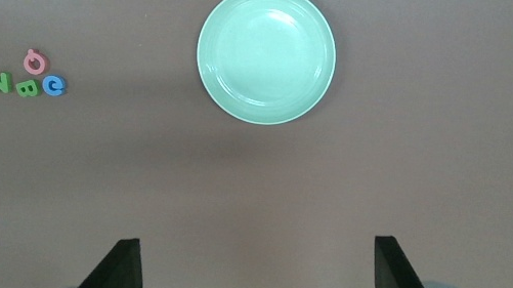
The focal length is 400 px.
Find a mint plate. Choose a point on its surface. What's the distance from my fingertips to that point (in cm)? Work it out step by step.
Where the fingertips would meet: at (257, 244), depth ≈ 16.4 cm
Mint plate: at (266, 54), depth ≈ 58.7 cm
Ahead = object depth − fingertip depth = 58.7 − 16.4 = 42.3 cm
Right of the fingertips ≈ -1.4 cm
Down from the fingertips ≈ -12.6 cm
Total distance = √(ahead² + right² + down²) = √(42.3² + (-1.4)² + (-12.6)²) = 44.2 cm
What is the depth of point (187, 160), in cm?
62.6
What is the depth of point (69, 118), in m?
0.62
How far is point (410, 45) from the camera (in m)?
0.58
